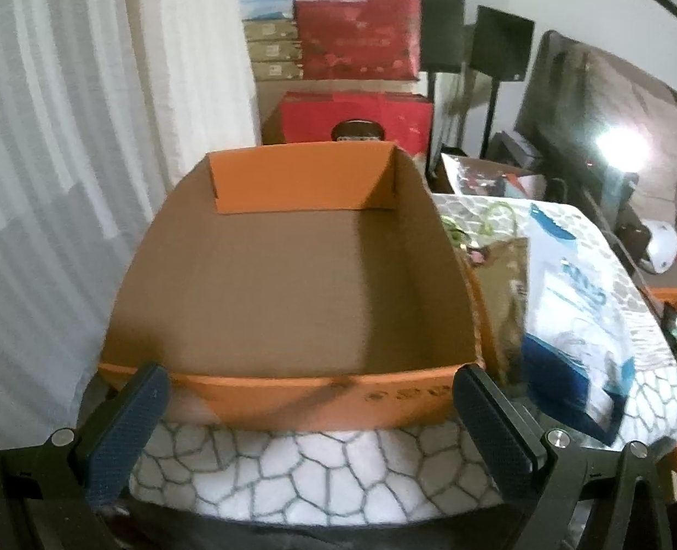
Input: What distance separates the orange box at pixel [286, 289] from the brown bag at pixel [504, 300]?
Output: Estimated: 20.7 cm.
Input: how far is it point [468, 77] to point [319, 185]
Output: I get 95.9 cm.
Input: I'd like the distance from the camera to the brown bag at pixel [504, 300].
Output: About 24.1 cm from the camera.
